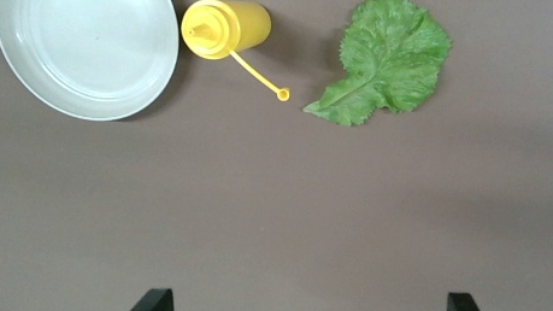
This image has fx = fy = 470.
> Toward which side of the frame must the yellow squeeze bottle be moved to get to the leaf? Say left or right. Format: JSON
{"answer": "right"}
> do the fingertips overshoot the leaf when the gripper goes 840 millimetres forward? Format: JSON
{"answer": true}
